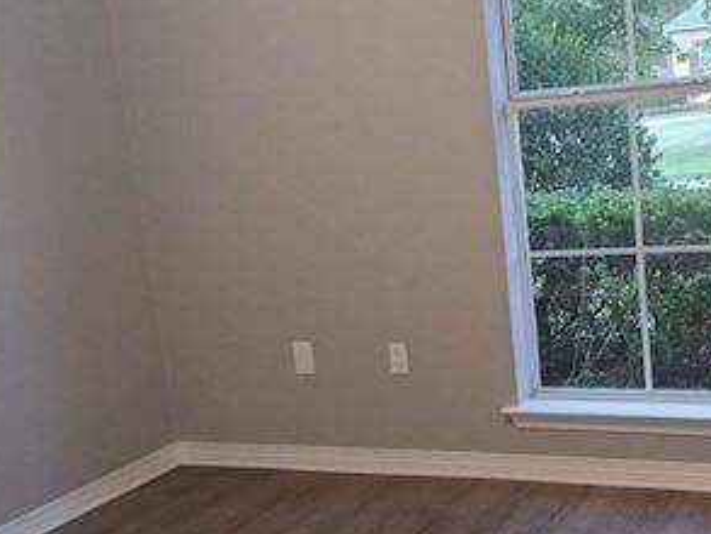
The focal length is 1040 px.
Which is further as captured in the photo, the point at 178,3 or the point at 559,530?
the point at 178,3

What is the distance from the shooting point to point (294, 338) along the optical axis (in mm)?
3747

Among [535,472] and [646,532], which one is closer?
[646,532]

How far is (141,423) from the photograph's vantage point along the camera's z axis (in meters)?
3.93

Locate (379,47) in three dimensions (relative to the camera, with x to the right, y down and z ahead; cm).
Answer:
(8, -70, 338)

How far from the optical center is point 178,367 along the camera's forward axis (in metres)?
4.02

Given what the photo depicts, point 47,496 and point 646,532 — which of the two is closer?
point 646,532

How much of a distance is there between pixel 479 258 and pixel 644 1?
938mm

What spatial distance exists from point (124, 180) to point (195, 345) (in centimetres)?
64

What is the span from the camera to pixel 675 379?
3.18 metres

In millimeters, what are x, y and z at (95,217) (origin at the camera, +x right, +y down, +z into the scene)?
(-883, -166, 3783)

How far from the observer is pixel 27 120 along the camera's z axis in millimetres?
3565

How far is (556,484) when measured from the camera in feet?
10.8

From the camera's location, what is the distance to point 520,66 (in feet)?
10.8

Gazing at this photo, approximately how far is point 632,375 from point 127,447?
1835 millimetres

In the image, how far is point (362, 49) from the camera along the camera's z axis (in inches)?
134

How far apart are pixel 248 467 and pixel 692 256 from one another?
182cm

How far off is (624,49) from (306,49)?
1.05 metres

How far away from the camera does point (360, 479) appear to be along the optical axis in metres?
3.62

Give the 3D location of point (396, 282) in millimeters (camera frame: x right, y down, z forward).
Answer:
(143, 55, 3515)

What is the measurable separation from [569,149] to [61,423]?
1.91 meters
